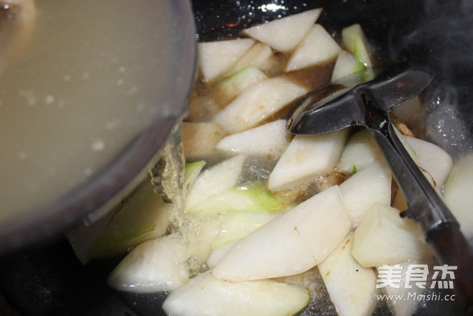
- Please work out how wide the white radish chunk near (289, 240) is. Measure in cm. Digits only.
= 3.2
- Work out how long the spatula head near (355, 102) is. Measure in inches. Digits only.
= 3.5
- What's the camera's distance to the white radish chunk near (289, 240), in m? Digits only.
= 0.378
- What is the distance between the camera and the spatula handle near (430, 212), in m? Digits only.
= 0.338
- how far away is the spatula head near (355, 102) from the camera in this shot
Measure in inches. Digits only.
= 16.1
